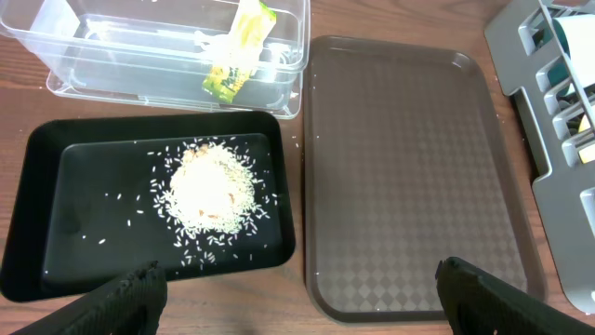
(1) Tell which is farther away: the surface at <346, 115> or the surface at <546, 316>.
a. the surface at <546, 316>
b. the surface at <346, 115>
Solution: b.
(2) how far past the surface at <189, 178> is the surface at <316, 136>, depth-wise
a. 12.5 centimeters
b. 5.4 centimeters
c. 8.2 centimeters
d. 3.6 centimeters
Solution: b.
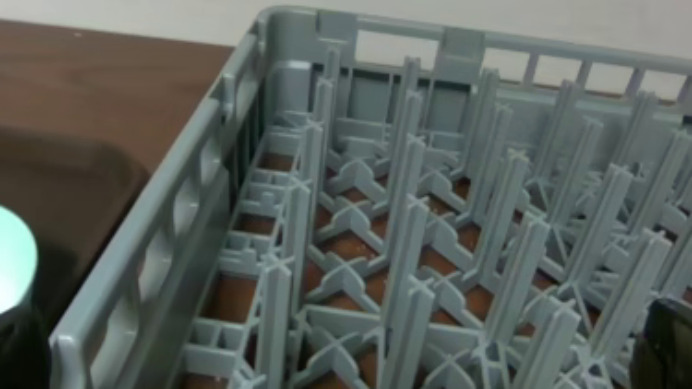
(3) Tell which is farther away: the surface at <484, 268> or the surface at <353, 351>.
a. the surface at <484, 268>
b. the surface at <353, 351>
Solution: a.
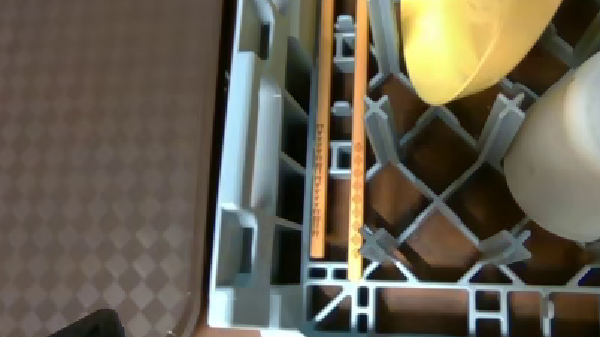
(4) Tell which is farther away: the surface at <536, 114> or the surface at <381, 154>.
a. the surface at <536, 114>
b. the surface at <381, 154>
Solution: b.
